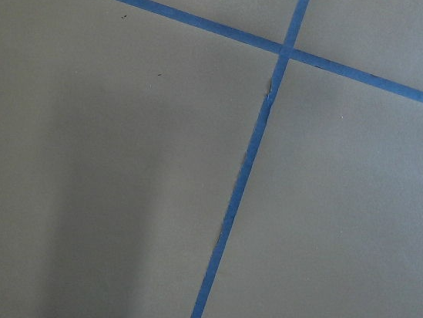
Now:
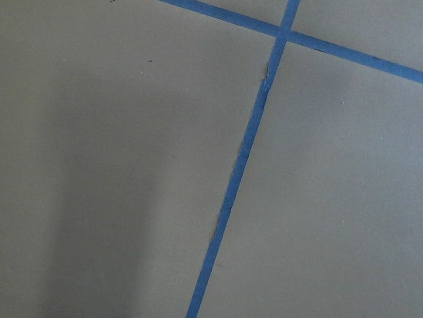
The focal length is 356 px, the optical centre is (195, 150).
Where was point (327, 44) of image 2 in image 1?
[328, 62]
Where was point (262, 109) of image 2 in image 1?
[265, 123]
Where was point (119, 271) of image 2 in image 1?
[125, 277]
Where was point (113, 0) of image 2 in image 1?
[125, 16]
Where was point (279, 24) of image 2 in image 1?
[282, 42]
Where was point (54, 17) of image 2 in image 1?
[67, 31]
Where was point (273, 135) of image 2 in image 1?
[275, 147]
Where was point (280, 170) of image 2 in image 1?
[281, 181]
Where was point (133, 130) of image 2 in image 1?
[141, 141]
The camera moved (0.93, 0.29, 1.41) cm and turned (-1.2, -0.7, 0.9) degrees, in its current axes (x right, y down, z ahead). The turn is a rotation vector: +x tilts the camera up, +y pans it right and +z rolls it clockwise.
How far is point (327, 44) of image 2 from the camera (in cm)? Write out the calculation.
Match in image 1: (328, 62)
Lens distortion: small
With the camera's turn undone = (328, 62) rotated by (1.2, 0.7, -0.9) degrees = (332, 51)
Disparity in y = 51 - 44 = 7 px, too small to triangulate
Depth ~ 32.7 cm
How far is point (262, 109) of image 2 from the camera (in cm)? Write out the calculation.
Match in image 1: (265, 123)
Lens distortion: small
With the camera's turn undone = (265, 123) rotated by (1.2, 0.7, -0.9) degrees = (269, 114)
Disparity in x = 269 - 262 = 7 px, too small to triangulate
Depth ~ 33.2 cm
